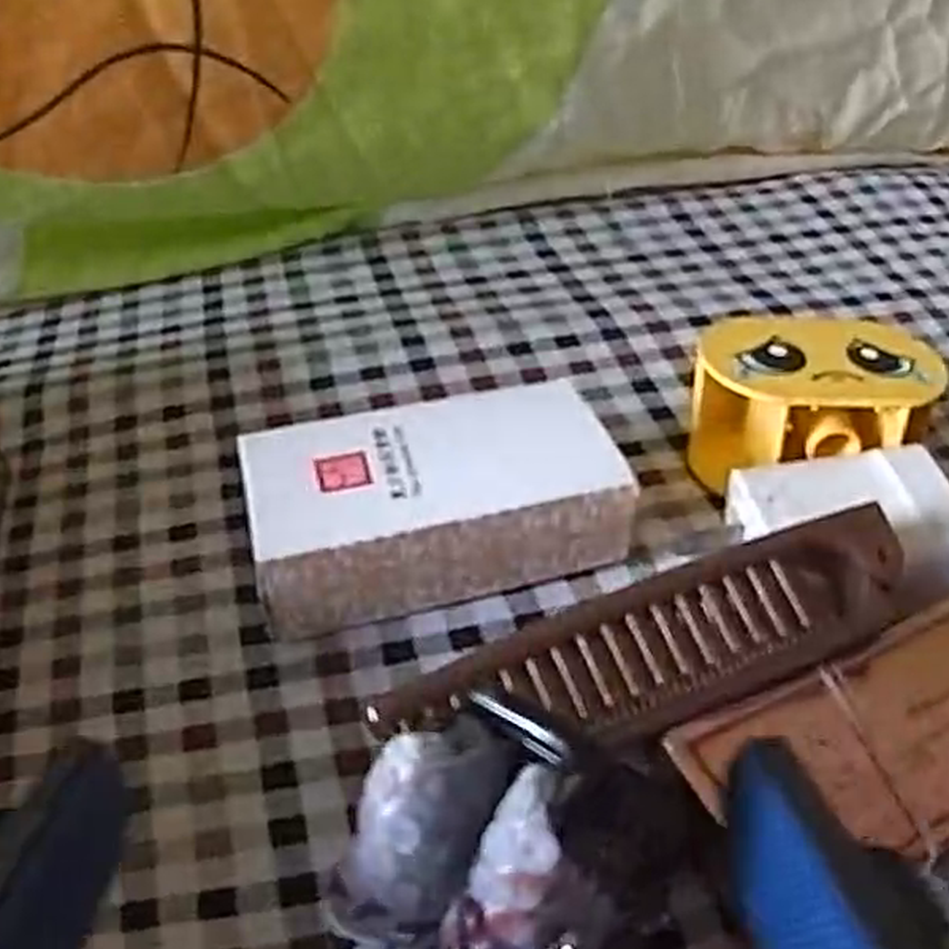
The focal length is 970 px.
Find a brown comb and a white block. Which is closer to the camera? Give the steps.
Brown comb: at (685, 639), depth ≈ 16.0 cm
White block: at (930, 514), depth ≈ 18.2 cm
Comparison: 16.0 < 18.2
Closer: brown comb
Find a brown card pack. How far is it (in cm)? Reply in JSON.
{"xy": [891, 734], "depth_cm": 14.9}
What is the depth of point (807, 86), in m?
0.328
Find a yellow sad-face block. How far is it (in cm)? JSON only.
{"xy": [811, 385], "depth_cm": 20.5}
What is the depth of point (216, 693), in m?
0.188
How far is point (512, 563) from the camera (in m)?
0.198
